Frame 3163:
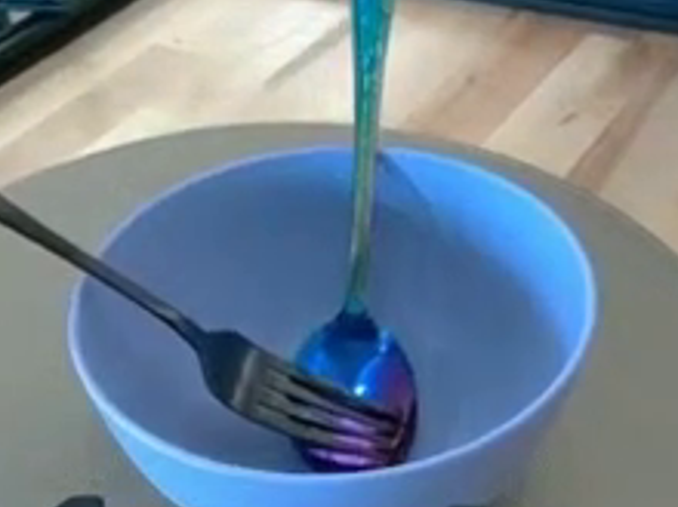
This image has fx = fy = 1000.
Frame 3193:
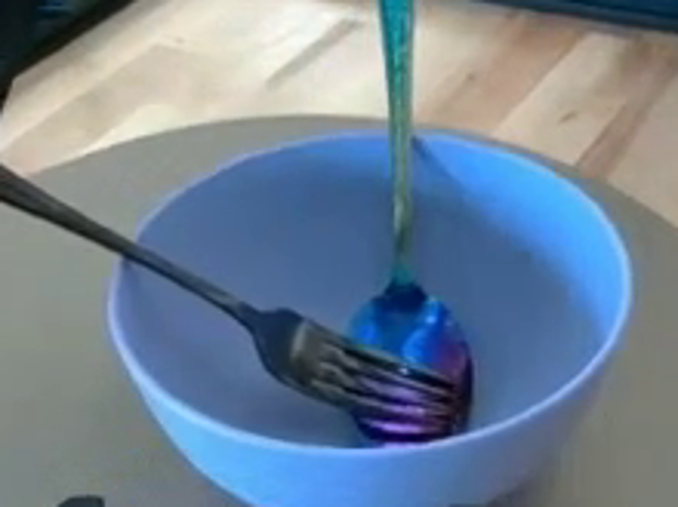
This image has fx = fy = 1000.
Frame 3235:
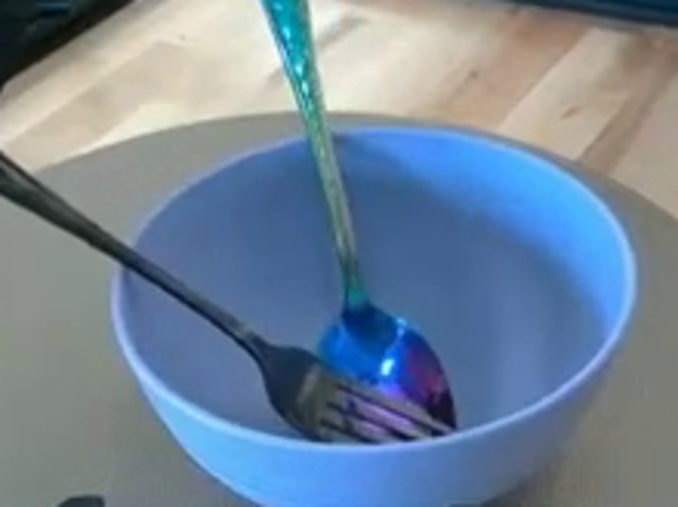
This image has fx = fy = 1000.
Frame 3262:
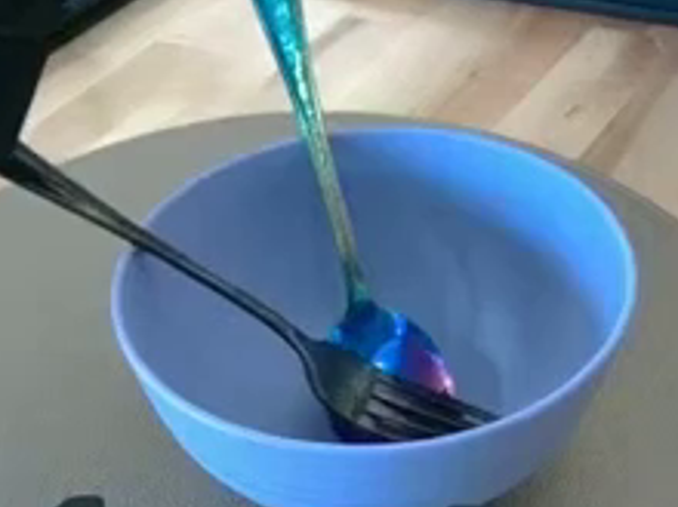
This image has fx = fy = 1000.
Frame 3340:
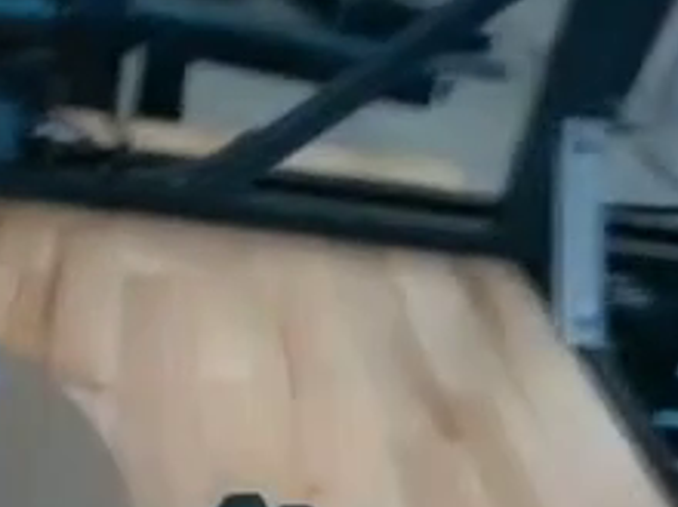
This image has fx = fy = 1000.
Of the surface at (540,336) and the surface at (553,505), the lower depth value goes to the surface at (553,505).
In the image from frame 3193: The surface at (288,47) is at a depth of 58.3cm.
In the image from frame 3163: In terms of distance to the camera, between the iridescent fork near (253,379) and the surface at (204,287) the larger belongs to the surface at (204,287).
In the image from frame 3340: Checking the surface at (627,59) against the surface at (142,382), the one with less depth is the surface at (142,382).
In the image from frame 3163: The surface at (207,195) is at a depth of 34.8cm.
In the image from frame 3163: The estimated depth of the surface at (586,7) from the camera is 58.2cm.
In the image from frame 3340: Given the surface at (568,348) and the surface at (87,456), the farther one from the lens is the surface at (568,348).
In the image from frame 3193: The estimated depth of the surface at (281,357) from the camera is 31.4cm.
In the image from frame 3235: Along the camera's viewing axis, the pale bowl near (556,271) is 32.0cm out.
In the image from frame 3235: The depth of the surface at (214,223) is 34.9cm.
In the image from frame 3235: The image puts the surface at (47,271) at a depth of 42.7cm.
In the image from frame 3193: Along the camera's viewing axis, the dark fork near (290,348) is 31.3cm out.
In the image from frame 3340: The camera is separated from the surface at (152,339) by 53.0cm.
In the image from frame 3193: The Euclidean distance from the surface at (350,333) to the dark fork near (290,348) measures 4.1cm.
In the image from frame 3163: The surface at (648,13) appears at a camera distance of 56.8cm.
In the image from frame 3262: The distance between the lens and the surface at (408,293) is 36.9cm.
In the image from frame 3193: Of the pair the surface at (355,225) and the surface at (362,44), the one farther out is the surface at (362,44).
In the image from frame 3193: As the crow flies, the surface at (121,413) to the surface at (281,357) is 8.0cm.
